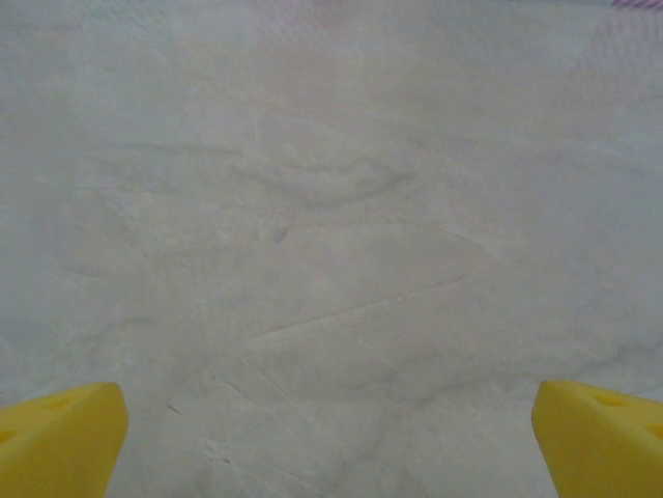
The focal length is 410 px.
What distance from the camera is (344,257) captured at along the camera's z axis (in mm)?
191

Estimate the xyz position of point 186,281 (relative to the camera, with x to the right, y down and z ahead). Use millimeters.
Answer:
(-61, 14, 178)

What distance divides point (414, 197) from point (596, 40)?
256 mm

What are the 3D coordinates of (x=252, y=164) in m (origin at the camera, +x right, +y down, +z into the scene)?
(-0.040, -0.047, 0.222)

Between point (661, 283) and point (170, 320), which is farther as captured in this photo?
point (661, 283)

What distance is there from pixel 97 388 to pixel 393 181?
0.174m

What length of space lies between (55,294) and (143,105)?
0.130 metres

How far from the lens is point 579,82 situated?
294mm

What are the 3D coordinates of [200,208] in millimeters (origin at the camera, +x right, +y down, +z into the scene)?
(-62, -21, 202)

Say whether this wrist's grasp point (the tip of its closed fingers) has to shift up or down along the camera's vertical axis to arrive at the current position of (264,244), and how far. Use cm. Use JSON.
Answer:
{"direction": "up", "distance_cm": 3.8}

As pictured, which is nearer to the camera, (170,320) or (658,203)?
(170,320)

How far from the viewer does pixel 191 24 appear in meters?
0.305

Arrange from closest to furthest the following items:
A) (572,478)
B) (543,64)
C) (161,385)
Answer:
(572,478) < (161,385) < (543,64)

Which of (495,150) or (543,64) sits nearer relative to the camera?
(495,150)

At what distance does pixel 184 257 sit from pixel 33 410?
0.111m

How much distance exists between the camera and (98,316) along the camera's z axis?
0.543 feet

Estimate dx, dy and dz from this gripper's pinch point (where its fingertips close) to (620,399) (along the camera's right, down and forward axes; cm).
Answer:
(5.7, -0.6, -1.4)

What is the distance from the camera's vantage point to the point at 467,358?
0.166 metres

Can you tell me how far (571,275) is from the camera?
0.635ft

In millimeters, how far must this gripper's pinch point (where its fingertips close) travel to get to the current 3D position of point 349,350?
73

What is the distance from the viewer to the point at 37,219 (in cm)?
19.2

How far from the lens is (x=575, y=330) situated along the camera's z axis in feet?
0.579

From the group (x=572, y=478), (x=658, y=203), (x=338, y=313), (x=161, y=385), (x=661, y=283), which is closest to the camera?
(x=572, y=478)

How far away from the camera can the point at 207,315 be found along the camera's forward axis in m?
0.169

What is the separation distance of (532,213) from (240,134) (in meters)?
0.168

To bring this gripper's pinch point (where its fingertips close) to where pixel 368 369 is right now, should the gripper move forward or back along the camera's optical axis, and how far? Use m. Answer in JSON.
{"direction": "forward", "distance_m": 0.068}

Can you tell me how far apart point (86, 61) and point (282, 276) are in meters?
0.213
